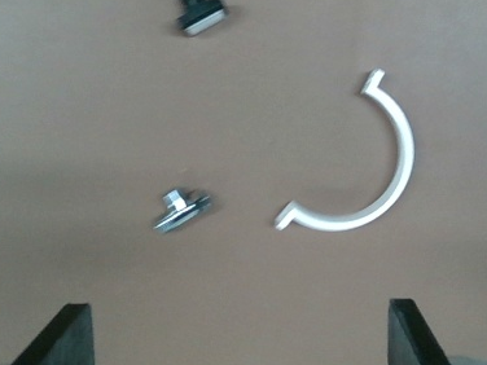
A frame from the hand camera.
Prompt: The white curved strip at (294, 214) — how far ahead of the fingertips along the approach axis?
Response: 369 mm.

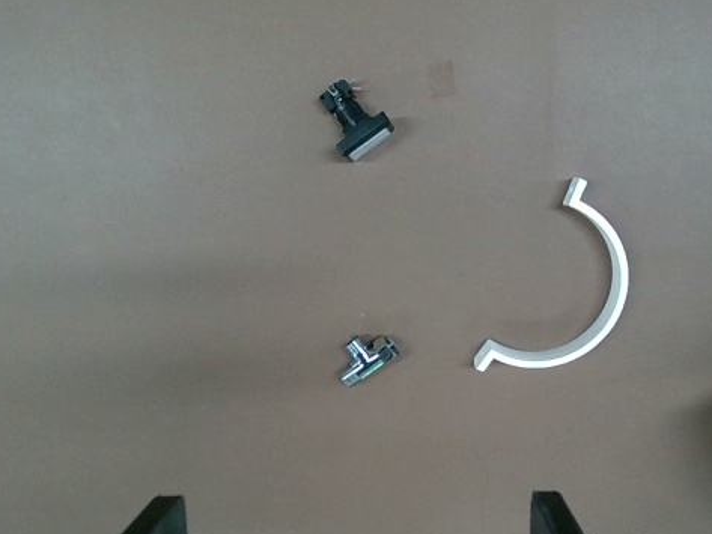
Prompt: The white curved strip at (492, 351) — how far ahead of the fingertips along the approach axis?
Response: 378 mm.

